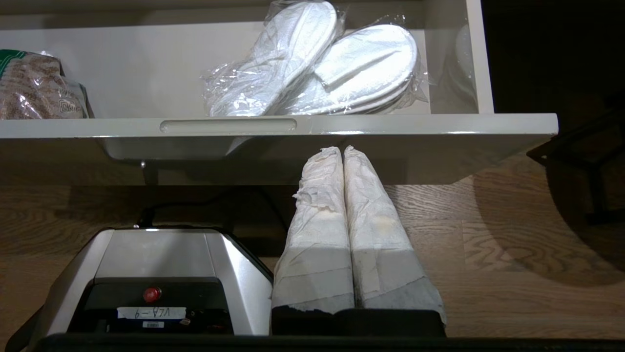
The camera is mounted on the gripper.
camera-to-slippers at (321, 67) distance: 45 cm.
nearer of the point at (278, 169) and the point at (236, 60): The point at (278, 169).
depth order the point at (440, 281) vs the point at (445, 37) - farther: The point at (440, 281).
